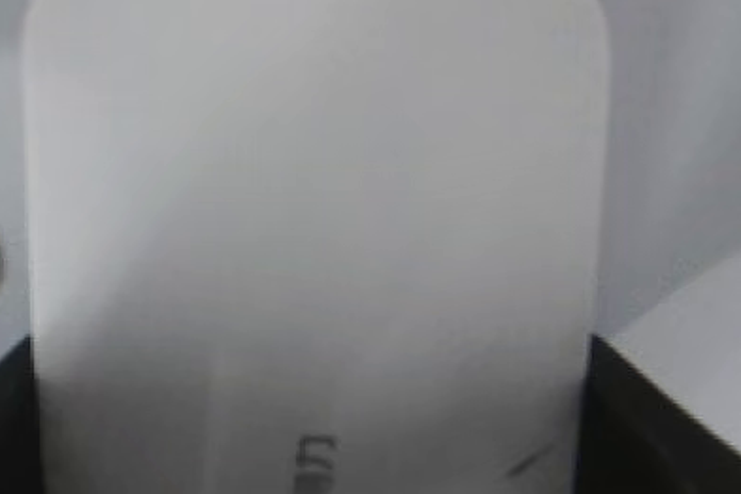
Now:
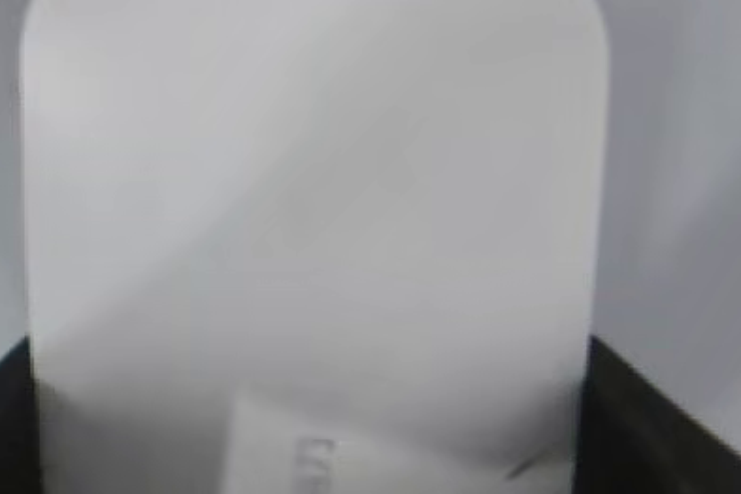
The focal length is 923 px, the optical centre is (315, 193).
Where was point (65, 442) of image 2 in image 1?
moved
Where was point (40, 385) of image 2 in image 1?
on the gripper
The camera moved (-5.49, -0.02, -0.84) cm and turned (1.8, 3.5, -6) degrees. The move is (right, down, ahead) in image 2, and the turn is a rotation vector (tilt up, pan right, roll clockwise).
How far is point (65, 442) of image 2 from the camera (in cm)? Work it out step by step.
Match in image 1: it moved, so can't triangulate
Estimated depth ≈ 10.2 cm
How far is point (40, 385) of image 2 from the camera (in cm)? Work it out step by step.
Match in image 1: it moves with the camera, so can't triangulate
Estimated depth ≈ 10.1 cm
